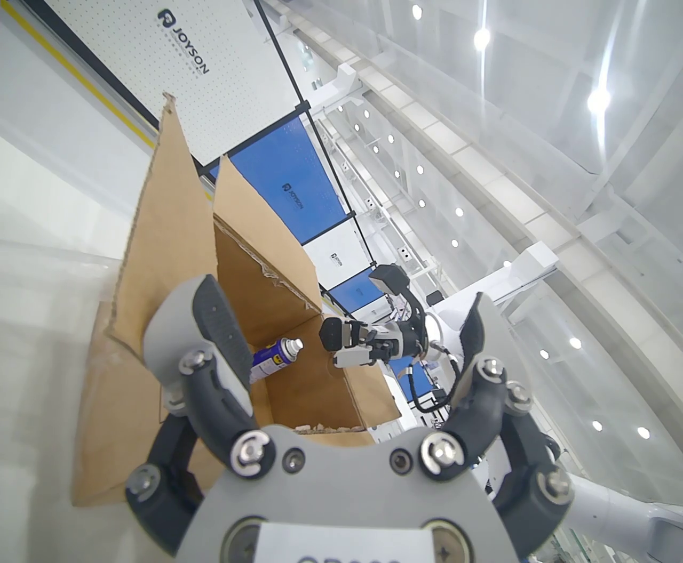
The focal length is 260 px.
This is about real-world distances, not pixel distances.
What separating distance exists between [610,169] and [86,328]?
6.020 meters

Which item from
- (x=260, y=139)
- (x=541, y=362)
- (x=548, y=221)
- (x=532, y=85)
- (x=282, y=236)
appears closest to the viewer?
(x=282, y=236)

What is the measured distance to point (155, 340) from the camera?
3.09 inches

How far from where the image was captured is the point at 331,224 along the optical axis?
3287 mm

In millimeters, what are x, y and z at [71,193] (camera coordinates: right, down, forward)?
(-351, -112, 298)

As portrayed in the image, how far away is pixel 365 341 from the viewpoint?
36.0 cm

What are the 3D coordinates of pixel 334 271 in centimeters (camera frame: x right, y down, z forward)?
(-21.2, -17.5, 417.9)

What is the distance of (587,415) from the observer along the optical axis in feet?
19.612

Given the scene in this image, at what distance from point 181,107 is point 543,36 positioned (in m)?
5.335

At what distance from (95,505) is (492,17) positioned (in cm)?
683.1

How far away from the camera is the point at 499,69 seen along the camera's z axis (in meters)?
4.681

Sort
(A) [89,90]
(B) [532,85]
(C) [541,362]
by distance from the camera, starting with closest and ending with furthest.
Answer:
1. (A) [89,90]
2. (B) [532,85]
3. (C) [541,362]

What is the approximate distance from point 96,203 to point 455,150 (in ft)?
24.289

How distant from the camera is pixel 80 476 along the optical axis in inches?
7.01

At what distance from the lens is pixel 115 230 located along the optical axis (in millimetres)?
341

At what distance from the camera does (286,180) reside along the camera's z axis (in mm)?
2566

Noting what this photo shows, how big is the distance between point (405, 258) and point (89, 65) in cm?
727.1

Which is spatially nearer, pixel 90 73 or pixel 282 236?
pixel 282 236

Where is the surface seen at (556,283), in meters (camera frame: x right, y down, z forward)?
(4.497, 0.037, 5.325)

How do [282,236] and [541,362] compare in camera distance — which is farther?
[541,362]

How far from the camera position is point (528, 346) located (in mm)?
6747

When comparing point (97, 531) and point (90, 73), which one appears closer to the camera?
point (97, 531)

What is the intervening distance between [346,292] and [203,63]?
3.791 m
